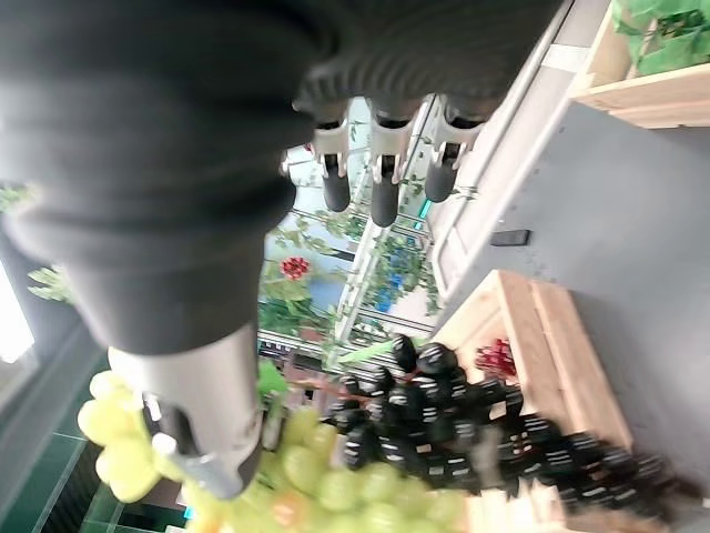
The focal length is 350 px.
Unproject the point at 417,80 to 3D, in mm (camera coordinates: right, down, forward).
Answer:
(17, -44, 76)

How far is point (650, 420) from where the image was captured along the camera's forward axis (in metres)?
0.431

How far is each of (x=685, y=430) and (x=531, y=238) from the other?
0.556m

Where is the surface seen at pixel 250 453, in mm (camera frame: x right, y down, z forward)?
(-24, 47, 97)

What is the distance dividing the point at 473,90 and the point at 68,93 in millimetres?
79

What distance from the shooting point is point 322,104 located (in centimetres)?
9.9

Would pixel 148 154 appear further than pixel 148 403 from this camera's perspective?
No

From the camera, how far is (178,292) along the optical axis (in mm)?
63

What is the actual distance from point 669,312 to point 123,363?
24.06 inches

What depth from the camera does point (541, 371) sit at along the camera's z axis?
49.8 centimetres

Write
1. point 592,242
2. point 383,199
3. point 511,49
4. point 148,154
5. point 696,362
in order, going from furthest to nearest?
point 592,242 > point 696,362 > point 383,199 > point 511,49 > point 148,154

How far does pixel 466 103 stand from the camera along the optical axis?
93mm

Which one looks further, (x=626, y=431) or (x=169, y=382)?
(x=626, y=431)

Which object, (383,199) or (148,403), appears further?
(383,199)

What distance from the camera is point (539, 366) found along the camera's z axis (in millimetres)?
505

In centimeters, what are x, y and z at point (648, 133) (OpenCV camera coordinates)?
(53.8, -26.0, 60.2)

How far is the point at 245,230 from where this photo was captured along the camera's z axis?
63 mm

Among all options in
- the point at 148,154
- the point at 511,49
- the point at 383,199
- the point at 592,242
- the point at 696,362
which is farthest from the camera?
the point at 592,242

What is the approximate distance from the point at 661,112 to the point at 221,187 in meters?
0.672

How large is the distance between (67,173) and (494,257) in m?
1.115

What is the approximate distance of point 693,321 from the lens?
418 millimetres

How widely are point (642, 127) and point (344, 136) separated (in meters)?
0.743

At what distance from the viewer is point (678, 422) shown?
0.397 m
